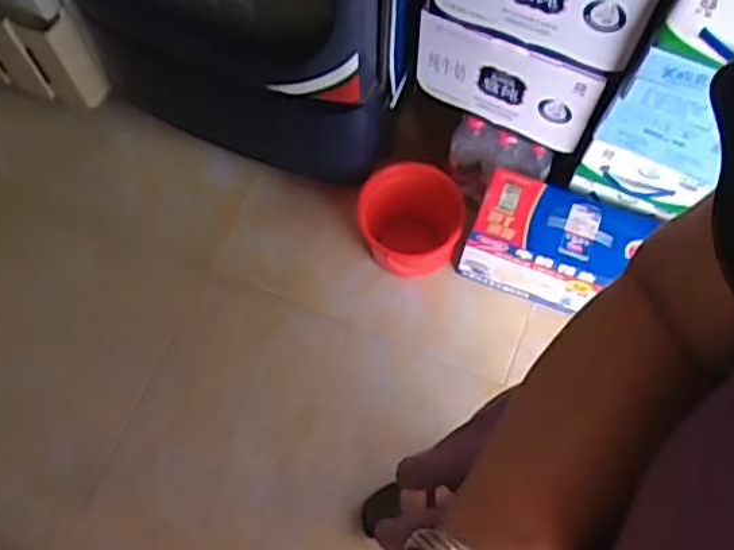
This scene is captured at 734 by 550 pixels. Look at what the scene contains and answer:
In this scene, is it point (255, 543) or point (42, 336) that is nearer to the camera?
point (255, 543)

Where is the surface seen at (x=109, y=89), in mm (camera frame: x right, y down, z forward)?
(-469, -338, 1380)

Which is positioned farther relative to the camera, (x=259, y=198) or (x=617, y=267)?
(x=259, y=198)

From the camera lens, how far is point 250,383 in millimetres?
1316

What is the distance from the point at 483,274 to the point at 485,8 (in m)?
0.485

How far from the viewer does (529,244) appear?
124.0 centimetres

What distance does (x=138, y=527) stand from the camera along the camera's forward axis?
3.909 ft

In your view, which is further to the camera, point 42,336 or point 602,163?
point 42,336

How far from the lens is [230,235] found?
4.508ft

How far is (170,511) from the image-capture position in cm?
120.9

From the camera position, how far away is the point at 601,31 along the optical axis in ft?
3.267

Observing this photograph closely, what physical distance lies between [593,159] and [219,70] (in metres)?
0.589

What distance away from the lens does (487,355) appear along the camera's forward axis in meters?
1.332

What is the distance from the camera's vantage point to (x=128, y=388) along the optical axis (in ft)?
4.390

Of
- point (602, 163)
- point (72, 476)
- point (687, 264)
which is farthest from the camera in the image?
point (72, 476)

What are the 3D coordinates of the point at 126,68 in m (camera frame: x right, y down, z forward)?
(-0.408, -0.351, 1.283)

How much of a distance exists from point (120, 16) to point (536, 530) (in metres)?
1.127

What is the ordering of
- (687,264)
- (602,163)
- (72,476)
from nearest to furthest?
(687,264)
(602,163)
(72,476)

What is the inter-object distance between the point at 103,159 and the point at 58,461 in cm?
55.2

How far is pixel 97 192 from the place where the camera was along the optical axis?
141.4 cm

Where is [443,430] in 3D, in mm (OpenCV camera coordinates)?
(132, 270, 1307)

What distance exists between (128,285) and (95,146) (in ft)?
0.887

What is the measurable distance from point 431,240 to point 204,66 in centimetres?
50.9
